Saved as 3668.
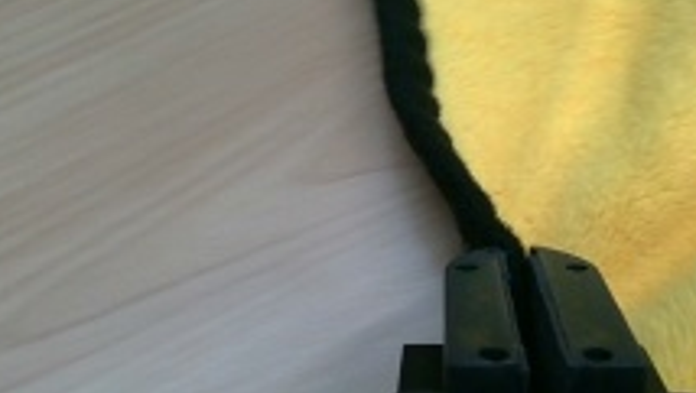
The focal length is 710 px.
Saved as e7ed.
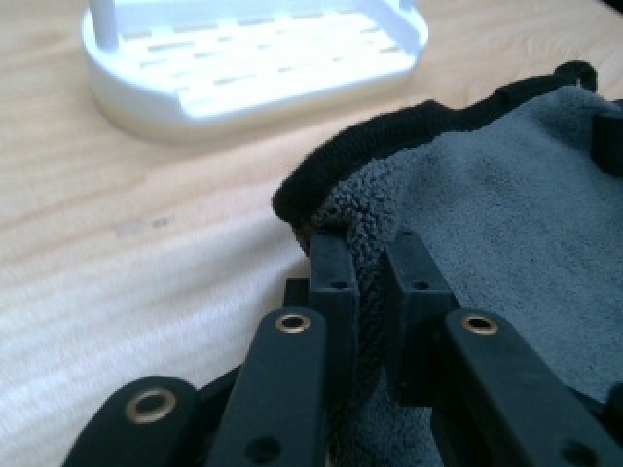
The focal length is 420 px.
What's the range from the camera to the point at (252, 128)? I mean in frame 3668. 5.7 inches from the camera.
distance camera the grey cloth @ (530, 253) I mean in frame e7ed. Roughly 5.3 inches from the viewpoint.
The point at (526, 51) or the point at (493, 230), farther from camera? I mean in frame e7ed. The point at (526, 51) is further away.
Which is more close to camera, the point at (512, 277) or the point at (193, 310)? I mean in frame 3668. The point at (512, 277), by the look of it.
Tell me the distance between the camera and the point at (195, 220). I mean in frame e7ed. I'd estimate 5.8 inches.
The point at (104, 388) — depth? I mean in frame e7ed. Depth: 4.4 inches.
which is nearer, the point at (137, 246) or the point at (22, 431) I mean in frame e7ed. The point at (22, 431) sits closer.
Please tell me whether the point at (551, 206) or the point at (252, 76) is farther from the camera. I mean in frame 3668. Looks like the point at (252, 76).
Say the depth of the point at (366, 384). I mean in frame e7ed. Somewhere near 3.5 inches.
